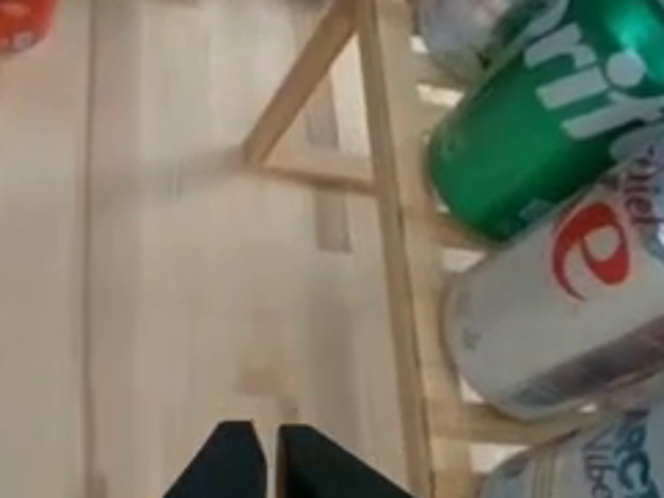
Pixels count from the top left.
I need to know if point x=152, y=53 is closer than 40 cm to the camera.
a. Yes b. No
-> b
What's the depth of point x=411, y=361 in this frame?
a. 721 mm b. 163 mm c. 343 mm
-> c
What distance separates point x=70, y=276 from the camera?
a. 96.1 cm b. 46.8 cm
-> b
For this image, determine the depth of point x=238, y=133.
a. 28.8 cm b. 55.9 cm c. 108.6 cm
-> b
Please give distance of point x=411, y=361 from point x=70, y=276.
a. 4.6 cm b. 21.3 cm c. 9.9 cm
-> b
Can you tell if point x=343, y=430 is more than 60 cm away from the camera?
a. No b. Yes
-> a
